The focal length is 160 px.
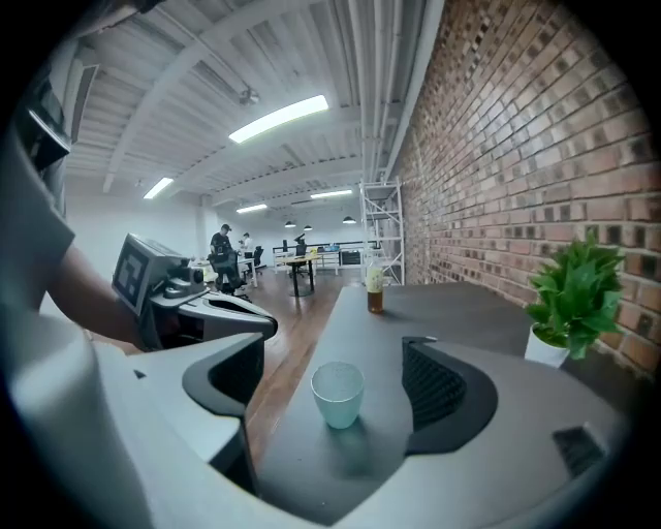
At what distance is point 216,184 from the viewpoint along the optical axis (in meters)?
3.541

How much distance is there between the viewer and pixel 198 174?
7.882 ft

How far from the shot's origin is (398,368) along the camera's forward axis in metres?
0.292

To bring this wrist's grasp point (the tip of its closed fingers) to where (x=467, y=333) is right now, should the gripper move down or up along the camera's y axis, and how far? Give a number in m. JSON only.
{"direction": "down", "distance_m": 0.164}

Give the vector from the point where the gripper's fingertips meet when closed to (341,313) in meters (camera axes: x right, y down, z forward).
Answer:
(0.047, 0.162, 0.495)

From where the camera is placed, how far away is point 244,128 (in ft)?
4.057

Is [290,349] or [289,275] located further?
[289,275]

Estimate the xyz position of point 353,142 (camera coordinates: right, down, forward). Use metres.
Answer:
(0.431, -2.277, 2.578)

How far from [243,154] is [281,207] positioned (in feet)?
8.526

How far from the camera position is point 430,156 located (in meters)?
1.079

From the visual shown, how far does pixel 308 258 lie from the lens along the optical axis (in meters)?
2.809

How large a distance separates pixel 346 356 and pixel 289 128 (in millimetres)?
2771

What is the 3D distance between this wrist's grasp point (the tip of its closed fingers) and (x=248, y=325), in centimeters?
8.6

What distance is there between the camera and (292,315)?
220.8 cm

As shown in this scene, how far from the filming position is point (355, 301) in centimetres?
70.8

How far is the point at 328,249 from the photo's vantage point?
178.04 inches

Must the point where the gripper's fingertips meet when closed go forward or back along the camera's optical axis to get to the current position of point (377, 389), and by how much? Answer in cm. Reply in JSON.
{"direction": "forward", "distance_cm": 14.1}

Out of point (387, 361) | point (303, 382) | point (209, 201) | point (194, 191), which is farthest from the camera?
point (209, 201)

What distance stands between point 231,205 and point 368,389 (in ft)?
19.895

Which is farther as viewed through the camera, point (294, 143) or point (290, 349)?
point (294, 143)

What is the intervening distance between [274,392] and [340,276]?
347.7cm

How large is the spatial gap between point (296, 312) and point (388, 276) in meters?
1.785

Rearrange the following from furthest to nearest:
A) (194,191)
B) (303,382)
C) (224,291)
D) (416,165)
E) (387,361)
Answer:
1. (194,191)
2. (224,291)
3. (416,165)
4. (387,361)
5. (303,382)

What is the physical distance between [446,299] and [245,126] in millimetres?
2215

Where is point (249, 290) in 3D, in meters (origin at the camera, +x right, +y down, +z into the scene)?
(-2.032, 0.770, 3.567)

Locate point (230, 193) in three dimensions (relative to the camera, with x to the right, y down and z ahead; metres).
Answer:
(-2.987, -1.965, 3.960)
